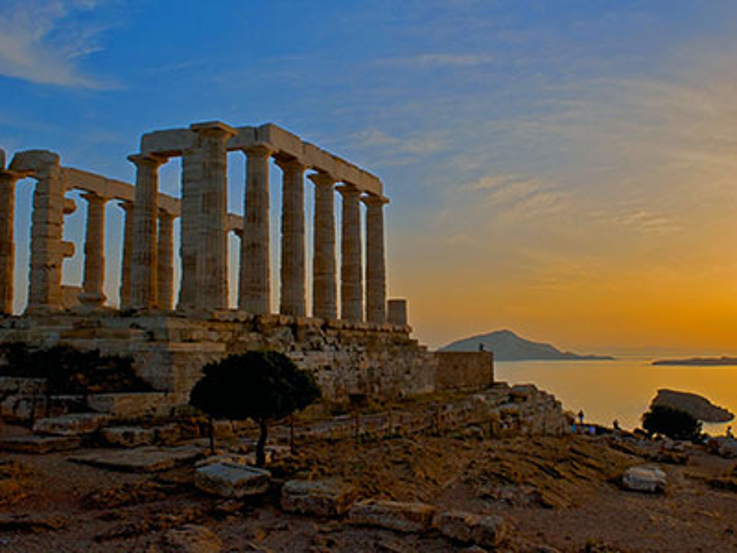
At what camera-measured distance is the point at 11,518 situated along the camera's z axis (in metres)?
8.44

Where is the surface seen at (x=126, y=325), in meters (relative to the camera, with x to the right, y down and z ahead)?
(-6.51, 1.32, 18.75)

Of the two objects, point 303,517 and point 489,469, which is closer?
point 303,517

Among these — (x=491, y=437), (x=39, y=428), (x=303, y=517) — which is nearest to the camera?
(x=303, y=517)

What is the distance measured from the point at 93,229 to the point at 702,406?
61.4 m

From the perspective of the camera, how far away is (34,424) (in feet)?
45.2

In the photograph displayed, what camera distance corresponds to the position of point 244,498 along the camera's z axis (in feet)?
32.0

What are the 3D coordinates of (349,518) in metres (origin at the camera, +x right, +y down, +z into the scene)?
(-0.25, 3.33, 9.23)

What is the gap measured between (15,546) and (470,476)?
7.96 m

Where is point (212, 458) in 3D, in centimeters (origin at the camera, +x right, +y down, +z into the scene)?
(-259, 305, 1148)

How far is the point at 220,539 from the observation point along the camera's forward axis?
832cm

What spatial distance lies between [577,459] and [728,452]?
14.5 metres

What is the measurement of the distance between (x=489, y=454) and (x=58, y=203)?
19257 mm

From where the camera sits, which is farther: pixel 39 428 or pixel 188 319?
pixel 188 319

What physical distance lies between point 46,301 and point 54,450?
49.7 ft

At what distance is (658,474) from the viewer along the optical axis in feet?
49.5

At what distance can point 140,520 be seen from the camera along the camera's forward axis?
859 centimetres

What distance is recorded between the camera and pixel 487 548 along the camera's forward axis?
329 inches

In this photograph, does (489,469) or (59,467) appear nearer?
(59,467)

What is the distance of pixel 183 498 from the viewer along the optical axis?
979 centimetres

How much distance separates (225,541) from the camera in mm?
8294

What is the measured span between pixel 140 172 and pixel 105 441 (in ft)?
43.4

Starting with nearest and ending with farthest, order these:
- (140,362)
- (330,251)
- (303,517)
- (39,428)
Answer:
(303,517), (39,428), (140,362), (330,251)
